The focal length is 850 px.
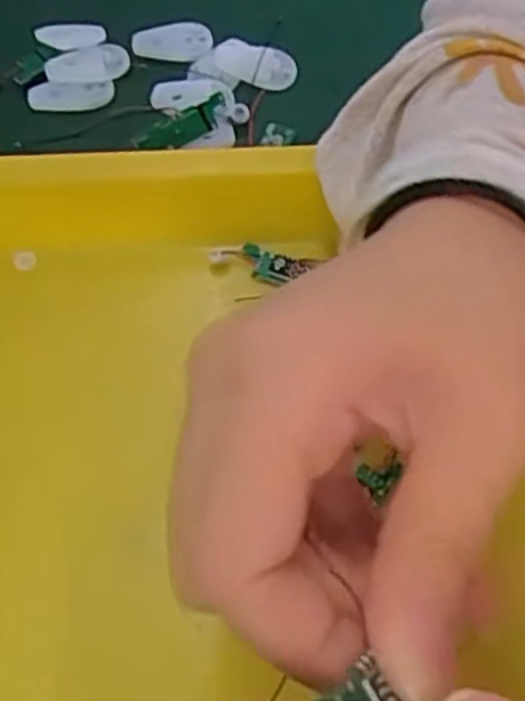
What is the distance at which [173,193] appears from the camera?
311 millimetres

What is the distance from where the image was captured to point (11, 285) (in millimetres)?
317

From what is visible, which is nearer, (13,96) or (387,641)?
(387,641)

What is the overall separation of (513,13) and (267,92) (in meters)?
0.139

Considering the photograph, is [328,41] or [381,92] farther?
[328,41]

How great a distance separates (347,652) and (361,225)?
108 mm

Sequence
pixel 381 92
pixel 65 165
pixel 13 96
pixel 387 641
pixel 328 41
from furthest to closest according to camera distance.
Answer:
pixel 328 41 > pixel 13 96 > pixel 65 165 > pixel 381 92 > pixel 387 641

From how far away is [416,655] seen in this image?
0.482 ft

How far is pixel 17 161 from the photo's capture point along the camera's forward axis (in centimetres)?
31.0

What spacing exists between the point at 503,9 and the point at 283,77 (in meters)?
0.134

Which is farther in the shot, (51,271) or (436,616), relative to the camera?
(51,271)

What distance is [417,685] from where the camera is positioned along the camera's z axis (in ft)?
0.474

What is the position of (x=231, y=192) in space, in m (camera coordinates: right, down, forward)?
(-0.012, -0.059, 0.311)

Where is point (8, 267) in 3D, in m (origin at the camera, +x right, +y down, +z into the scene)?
(-0.093, -0.031, 0.317)

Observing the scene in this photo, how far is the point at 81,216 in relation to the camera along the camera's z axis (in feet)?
1.028

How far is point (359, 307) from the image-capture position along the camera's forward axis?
0.525ft

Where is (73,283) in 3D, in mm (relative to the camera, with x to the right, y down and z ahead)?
(-70, -25, 318)

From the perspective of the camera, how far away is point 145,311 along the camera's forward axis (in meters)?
0.317

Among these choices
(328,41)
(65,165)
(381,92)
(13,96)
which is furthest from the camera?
(328,41)

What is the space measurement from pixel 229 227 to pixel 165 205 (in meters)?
0.025

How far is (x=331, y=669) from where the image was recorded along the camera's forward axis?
149 mm
